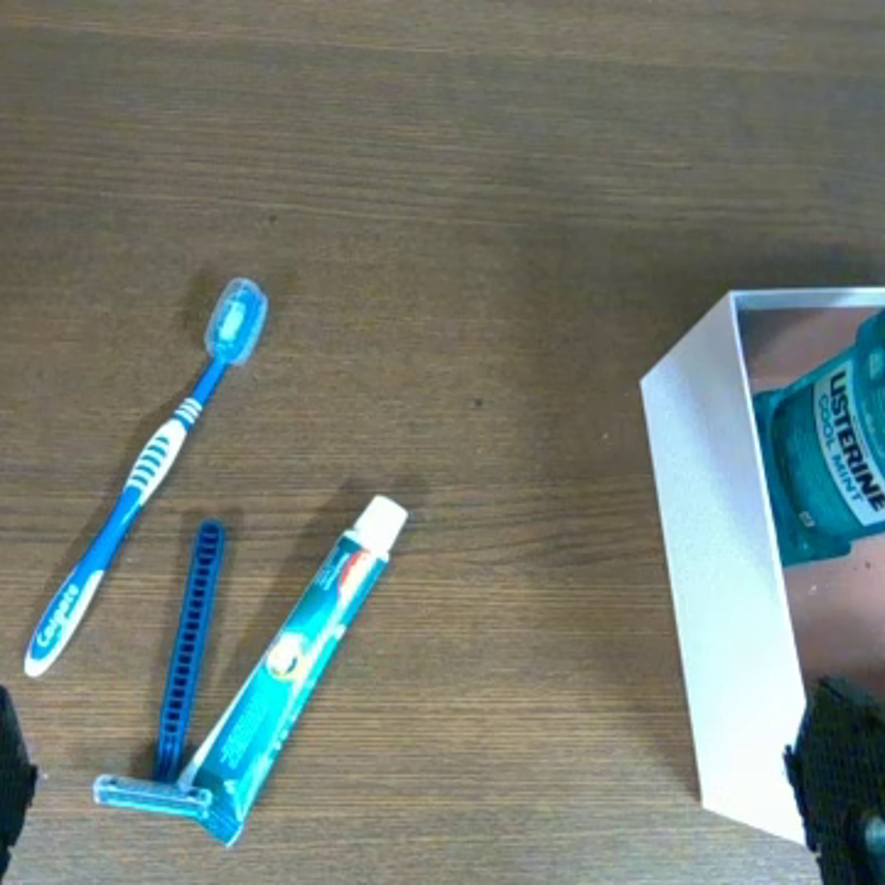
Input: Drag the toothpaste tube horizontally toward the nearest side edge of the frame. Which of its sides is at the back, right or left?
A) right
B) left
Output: A)
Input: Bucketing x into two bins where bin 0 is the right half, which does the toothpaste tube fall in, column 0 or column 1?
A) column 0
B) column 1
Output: B)
